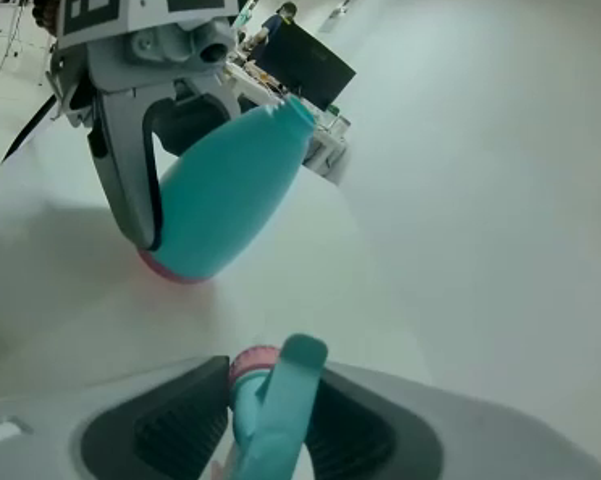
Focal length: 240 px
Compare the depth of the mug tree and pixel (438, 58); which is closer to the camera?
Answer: not found
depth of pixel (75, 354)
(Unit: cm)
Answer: 10 centimeters
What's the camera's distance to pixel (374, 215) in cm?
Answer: 145 centimeters
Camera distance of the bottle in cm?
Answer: 13 centimeters
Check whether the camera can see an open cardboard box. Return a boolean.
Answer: false
